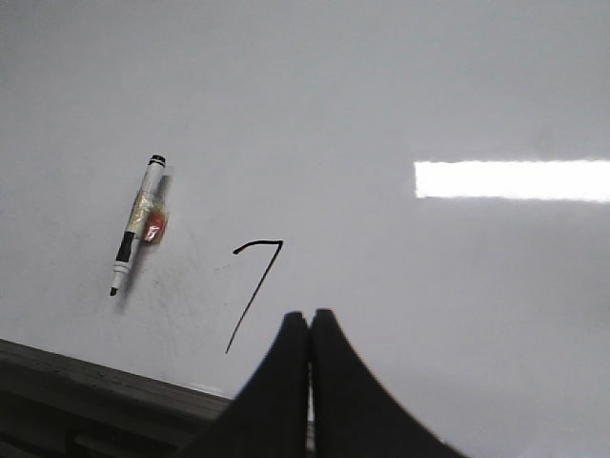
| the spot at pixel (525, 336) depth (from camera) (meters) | 0.301 |
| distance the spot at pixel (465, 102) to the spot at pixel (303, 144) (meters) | 0.142 |
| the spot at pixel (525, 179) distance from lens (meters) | 0.343 |
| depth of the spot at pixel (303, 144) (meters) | 0.425 |
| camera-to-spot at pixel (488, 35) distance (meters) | 0.402 |
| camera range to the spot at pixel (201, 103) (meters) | 0.492 |
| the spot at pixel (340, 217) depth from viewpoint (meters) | 0.383 |
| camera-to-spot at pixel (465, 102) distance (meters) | 0.385 |
